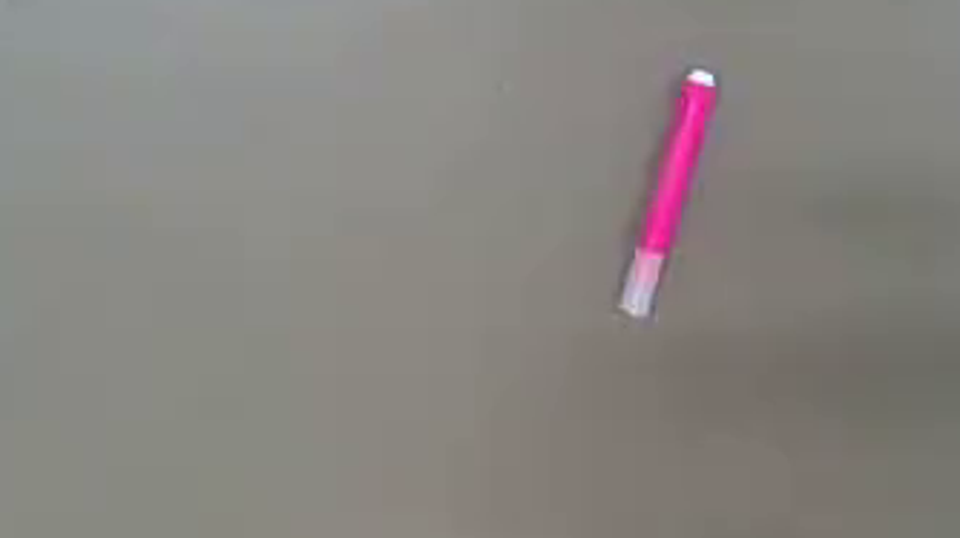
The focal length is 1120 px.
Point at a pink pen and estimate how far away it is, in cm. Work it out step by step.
Location: (665, 194)
Opposite edges: (634, 313), (705, 70)
Span in pixels = √((705 − 634)² + (313 − 70)²) = 253 px
True span ≈ 13.3 cm
Depth = focal length × true span ÷ span in pixels = 1120 × 13.3 ÷ 253 = 58.9 cm
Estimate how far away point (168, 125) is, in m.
0.60
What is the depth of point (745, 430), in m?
0.62
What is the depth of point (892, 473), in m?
0.62
